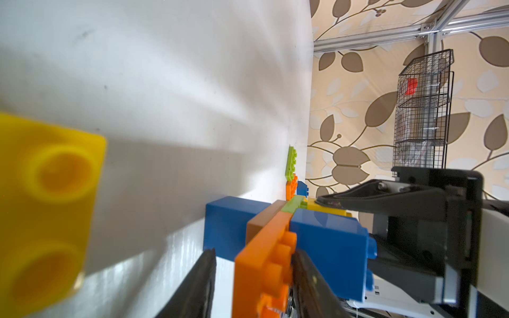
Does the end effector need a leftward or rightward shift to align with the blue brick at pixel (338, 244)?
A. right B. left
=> A. right
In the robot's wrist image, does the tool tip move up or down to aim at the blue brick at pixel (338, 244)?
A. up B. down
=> A. up
